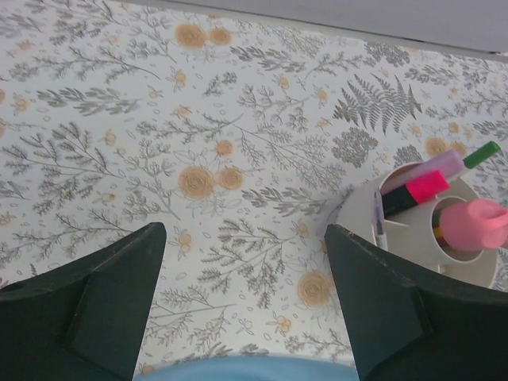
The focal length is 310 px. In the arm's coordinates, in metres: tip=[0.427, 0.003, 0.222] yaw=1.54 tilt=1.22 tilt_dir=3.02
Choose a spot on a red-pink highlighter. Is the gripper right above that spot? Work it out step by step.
Red-pink highlighter: pixel (428, 186)
Where the gripper would land: (200, 269)
Gap right in the picture ≈ 0.201 m
Gap up in the picture ≈ 0.072 m
Picture right, in the arm's axes = (cos(yaw), sin(yaw)) = (cos(1.54), sin(1.54)) = (0.031, 1.000)
Picture up, in the arm's axes = (-sin(yaw), cos(yaw)) = (-1.000, 0.031)
Move = gap right × picture right + gap up × picture up = 0.201 × (0.031, 1.000) + 0.072 × (-1.000, 0.031) = (-0.066, 0.203) m
New position = tip + move = (0.427, 0.003) + (-0.066, 0.203) = (0.361, 0.206) m
Distance to move = √((-0.066)² + 0.203²) = 0.213 m
Lined up (within 0.02 m)? 0.213 ≥ 0.02, so no
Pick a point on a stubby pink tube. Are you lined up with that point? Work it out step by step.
Stubby pink tube: pixel (474, 225)
Where the gripper would land: (200, 269)
Gap right in the picture ≈ 0.207 m
Gap up in the picture ≈ 0.028 m
Picture right, in the arm's axes = (cos(yaw), sin(yaw)) = (cos(1.54), sin(1.54)) = (0.031, 1.000)
Picture up, in the arm's axes = (-sin(yaw), cos(yaw)) = (-1.000, 0.031)
Move = gap right × picture right + gap up × picture up = 0.207 × (0.031, 1.000) + 0.028 × (-1.000, 0.031) = (-0.022, 0.208) m
New position = tip + move = (0.427, 0.003) + (-0.022, 0.208) = (0.405, 0.211) m
Distance to move = √((-0.022)² + 0.208²) = 0.209 m
Lined up (within 0.02 m)? 0.209 ≥ 0.02, so no
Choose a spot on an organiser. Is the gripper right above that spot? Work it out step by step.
Organiser: pixel (357, 218)
Where the gripper would land: (200, 269)
Gap right in the picture ≈ 0.148 m
Gap up in the picture ≈ 0.048 m
Picture right, in the arm's axes = (cos(yaw), sin(yaw)) = (cos(1.54), sin(1.54)) = (0.031, 1.000)
Picture up, in the arm's axes = (-sin(yaw), cos(yaw)) = (-1.000, 0.031)
Move = gap right × picture right + gap up × picture up = 0.148 × (0.031, 1.000) + 0.048 × (-1.000, 0.031) = (-0.043, 0.149) m
New position = tip + move = (0.427, 0.003) + (-0.043, 0.149) = (0.384, 0.152) m
Distance to move = √((-0.043)² + 0.149²) = 0.155 m
Lined up (within 0.02 m)? 0.155 ≥ 0.02, so no
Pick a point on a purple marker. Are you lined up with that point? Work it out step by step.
Purple marker: pixel (436, 168)
Where the gripper would land: (200, 269)
Gap right in the picture ≈ 0.207 m
Gap up in the picture ≈ 0.088 m
Picture right, in the arm's axes = (cos(yaw), sin(yaw)) = (cos(1.54), sin(1.54)) = (0.031, 1.000)
Picture up, in the arm's axes = (-sin(yaw), cos(yaw)) = (-1.000, 0.031)
Move = gap right × picture right + gap up × picture up = 0.207 × (0.031, 1.000) + 0.088 × (-1.000, 0.031) = (-0.082, 0.210) m
New position = tip + move = (0.427, 0.003) + (-0.082, 0.210) = (0.345, 0.213) m
Distance to move = √((-0.082)² + 0.210²) = 0.225 m
Lined up (within 0.02 m)? 0.225 ≥ 0.02, so no
